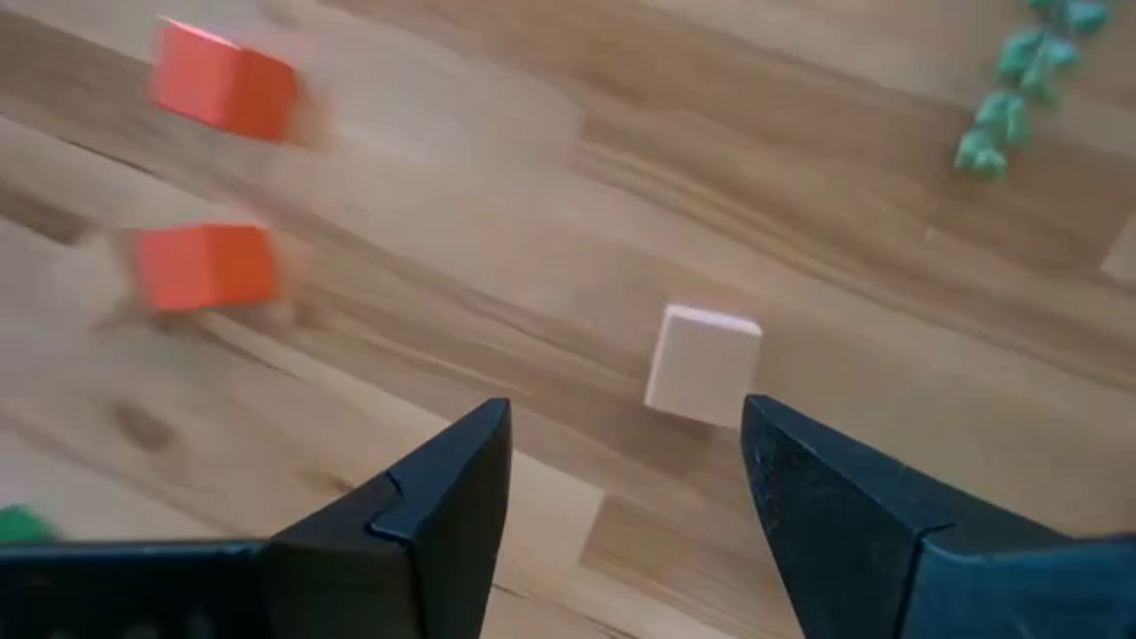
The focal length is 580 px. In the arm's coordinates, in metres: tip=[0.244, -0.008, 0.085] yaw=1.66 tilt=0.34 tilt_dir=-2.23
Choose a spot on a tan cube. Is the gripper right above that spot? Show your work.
Tan cube: at (703, 362)
Going straight down, the gripper lands at: (671, 351)
Error right in the image ≈ 0.010 m
Error up in the image ≈ -0.003 m
Image right, in the arm's axes = (cos(yaw), sin(yaw)) = (cos(1.66), sin(1.66)) = (-0.089, 0.996)
Image up, in the arm's axes = (-sin(yaw), cos(yaw)) = (-0.996, -0.089)
Move = error right × image right + error up × image up = 0.010 × (-0.089, 0.996) + (-0.003) × (-0.996, -0.089) = (0.002, 0.010) m
New position = tip + move = (0.244, -0.008) + (0.002, 0.010) = (0.246, 0.002) m
Distance to move = √(0.002² + 0.010²) = 0.010 m
Lined up (within 0.02 m)? 0.010 < 0.02, so yes
